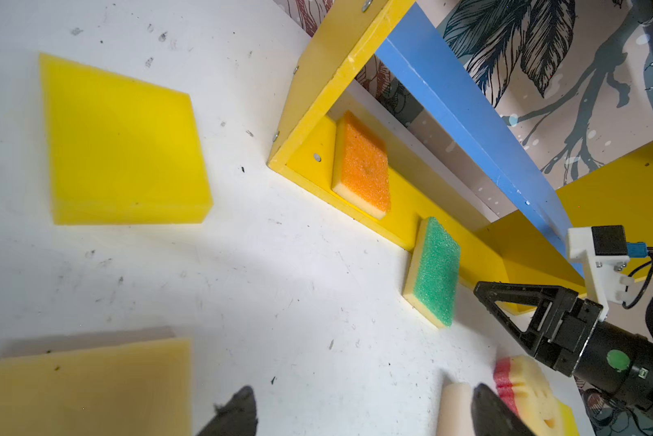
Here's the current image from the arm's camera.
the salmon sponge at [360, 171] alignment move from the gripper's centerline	Right 0.1 inches / up 0.6 inches.
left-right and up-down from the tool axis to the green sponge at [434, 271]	Right 3.5 inches / down 3.7 inches.
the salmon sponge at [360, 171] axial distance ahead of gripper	9.5 inches.
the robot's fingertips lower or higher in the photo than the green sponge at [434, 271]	Lower.
